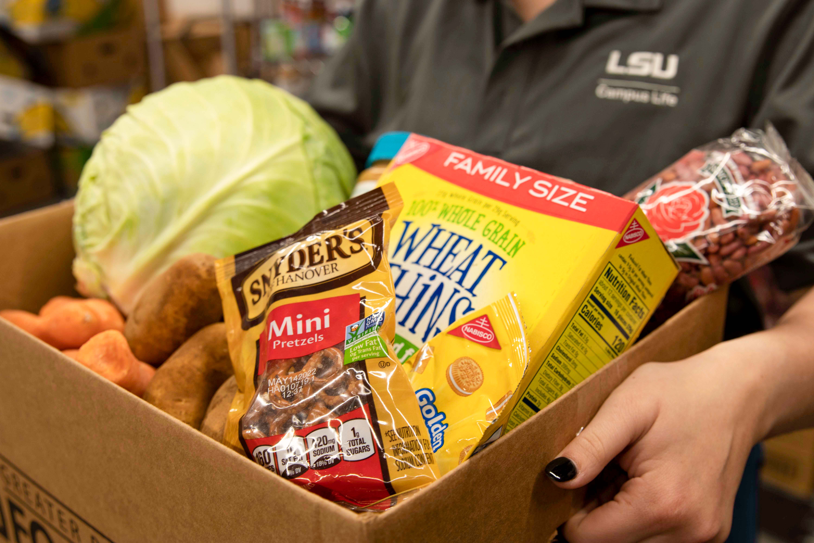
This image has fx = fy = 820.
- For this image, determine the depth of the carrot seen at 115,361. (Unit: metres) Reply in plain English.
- The camera is 0.549 meters from the carrot seen at 115,361.
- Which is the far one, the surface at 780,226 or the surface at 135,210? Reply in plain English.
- The surface at 135,210 is the more distant one.
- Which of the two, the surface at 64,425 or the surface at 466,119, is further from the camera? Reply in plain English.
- The surface at 466,119 lies farther out.
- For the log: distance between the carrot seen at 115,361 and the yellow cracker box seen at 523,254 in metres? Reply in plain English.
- Around 0.281 meters.
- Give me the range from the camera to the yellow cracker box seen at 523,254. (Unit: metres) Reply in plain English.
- 0.529 meters or so.
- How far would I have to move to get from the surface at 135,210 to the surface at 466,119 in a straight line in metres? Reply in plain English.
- 0.307 meters or so.
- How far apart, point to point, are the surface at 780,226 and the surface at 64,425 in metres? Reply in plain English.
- Best guess: 0.500 meters.
